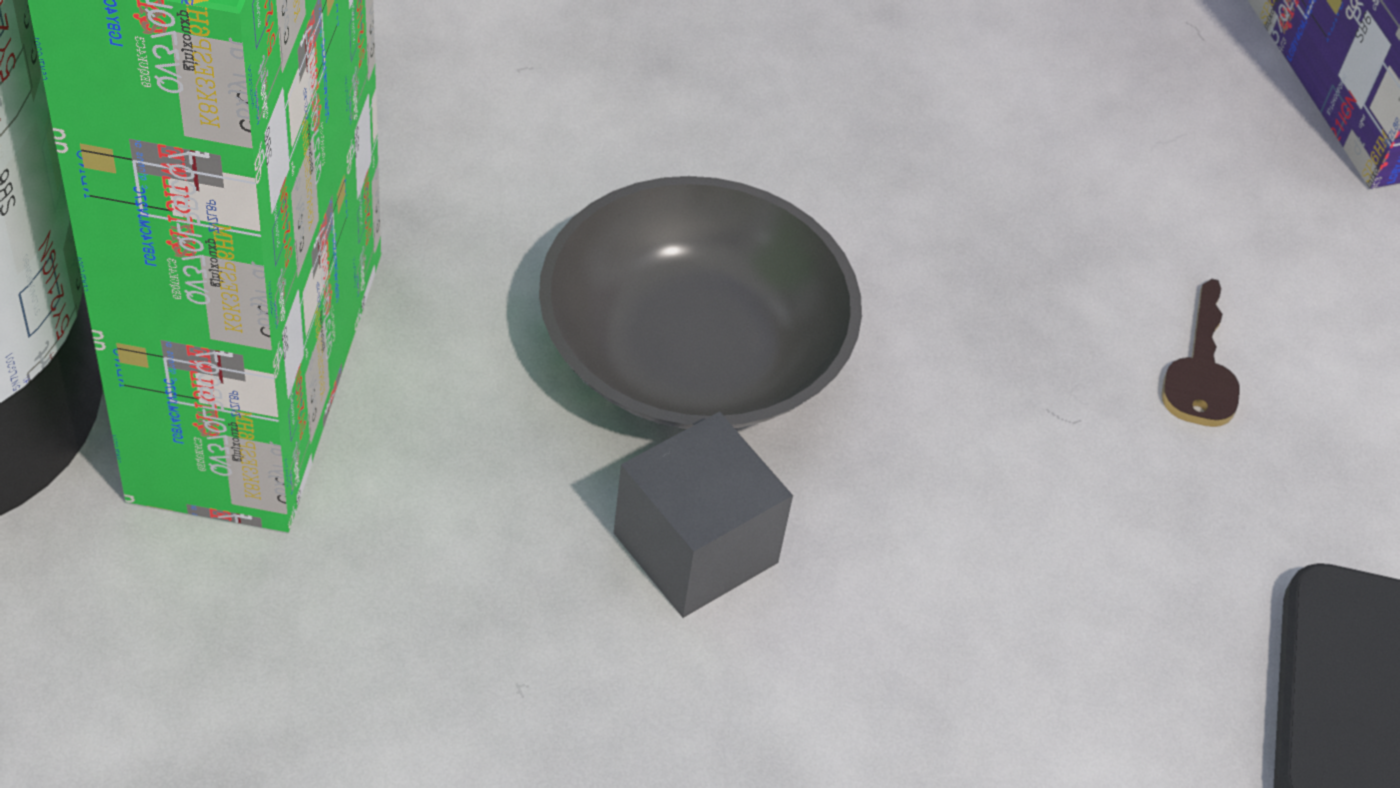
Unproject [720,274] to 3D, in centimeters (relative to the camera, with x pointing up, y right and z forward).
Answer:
(3.2, 0.5, 59.8)

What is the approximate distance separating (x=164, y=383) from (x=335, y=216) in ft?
0.191

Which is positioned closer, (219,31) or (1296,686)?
(219,31)

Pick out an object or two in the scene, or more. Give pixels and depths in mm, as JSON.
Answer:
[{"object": "key", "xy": [1202, 371], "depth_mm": 595}]

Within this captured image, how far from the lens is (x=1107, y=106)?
657 millimetres

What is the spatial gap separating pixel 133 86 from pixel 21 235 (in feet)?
0.235

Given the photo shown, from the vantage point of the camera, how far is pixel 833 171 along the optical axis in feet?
2.070

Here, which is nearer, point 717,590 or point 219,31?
point 219,31

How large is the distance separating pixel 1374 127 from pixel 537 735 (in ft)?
0.992

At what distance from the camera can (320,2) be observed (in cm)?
46.9

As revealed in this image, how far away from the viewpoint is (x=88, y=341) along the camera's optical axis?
540 mm

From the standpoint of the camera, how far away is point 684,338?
58.4 cm

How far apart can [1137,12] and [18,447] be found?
357 millimetres

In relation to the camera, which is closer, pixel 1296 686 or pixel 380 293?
pixel 1296 686

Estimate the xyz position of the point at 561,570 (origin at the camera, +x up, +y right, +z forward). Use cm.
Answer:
(-4.3, -3.4, 54.2)

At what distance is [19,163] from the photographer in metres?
0.469

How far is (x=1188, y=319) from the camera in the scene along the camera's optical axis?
609mm

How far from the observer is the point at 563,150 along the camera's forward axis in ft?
2.054
